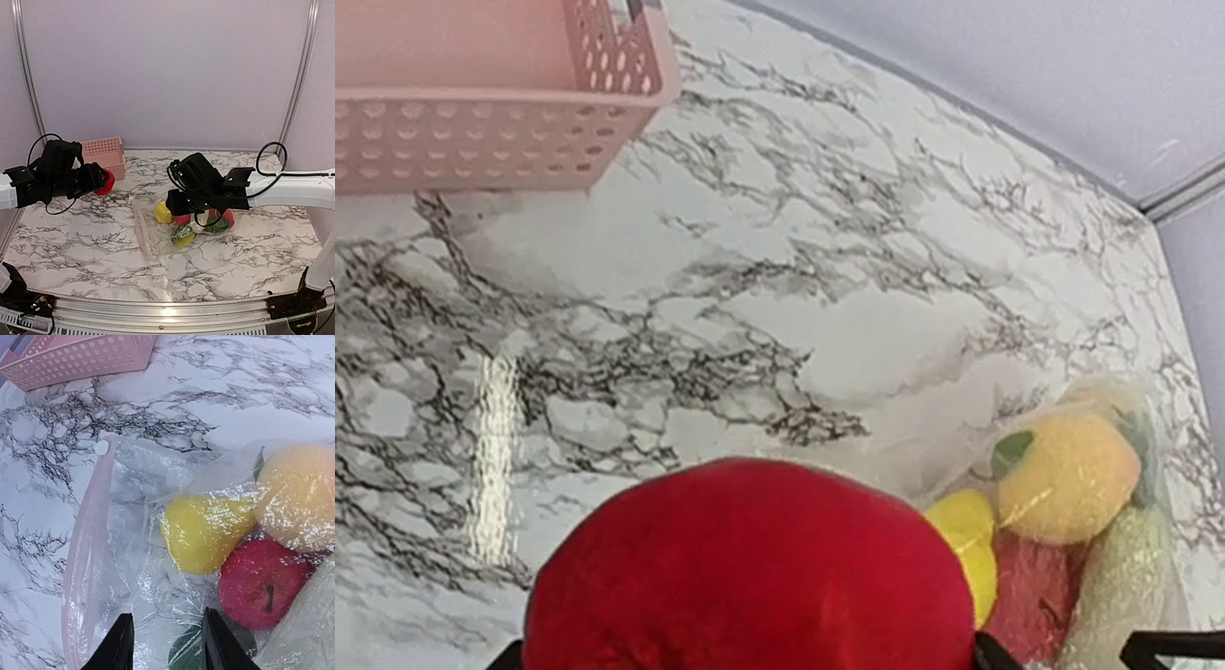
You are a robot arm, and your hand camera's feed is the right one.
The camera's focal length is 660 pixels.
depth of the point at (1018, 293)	52.0 centimetres
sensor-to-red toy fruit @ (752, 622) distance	7.1 centimetres
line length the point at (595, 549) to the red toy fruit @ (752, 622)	2.3 centimetres
